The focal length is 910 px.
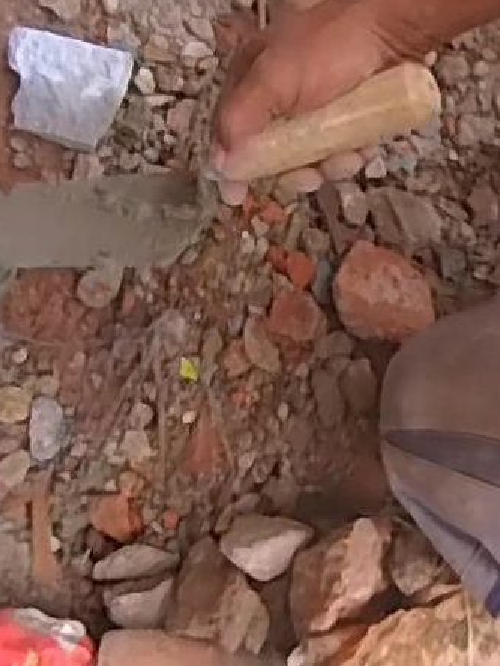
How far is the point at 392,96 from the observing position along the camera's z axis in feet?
1.403

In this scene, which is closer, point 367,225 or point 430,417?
point 430,417

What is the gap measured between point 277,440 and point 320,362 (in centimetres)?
6.2

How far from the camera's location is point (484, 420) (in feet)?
1.641

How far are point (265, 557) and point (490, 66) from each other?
39.5 cm

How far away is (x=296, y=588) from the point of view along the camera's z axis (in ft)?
1.953

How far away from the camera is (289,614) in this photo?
0.596 meters

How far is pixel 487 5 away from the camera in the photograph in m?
0.418

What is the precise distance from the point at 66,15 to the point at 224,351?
288 millimetres

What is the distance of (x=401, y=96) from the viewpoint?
42.6 cm

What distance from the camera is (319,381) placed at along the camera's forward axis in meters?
0.644

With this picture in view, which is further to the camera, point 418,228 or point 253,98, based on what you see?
point 418,228

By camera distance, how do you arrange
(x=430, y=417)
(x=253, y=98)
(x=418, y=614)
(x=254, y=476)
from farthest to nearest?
(x=254, y=476) > (x=418, y=614) > (x=430, y=417) > (x=253, y=98)

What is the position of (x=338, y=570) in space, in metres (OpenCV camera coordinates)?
(0.055, 0.144, 0.577)

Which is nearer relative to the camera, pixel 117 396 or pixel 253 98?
pixel 253 98

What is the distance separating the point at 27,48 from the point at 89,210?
181 mm

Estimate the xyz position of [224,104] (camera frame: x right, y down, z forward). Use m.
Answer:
(-0.013, -0.116, 0.448)

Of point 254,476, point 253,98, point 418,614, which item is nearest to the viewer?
point 253,98

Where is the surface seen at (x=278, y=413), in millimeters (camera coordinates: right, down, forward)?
(21, 55, 647)

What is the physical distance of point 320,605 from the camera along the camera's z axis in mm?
576

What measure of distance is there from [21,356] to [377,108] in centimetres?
34.2

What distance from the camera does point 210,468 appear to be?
2.106ft
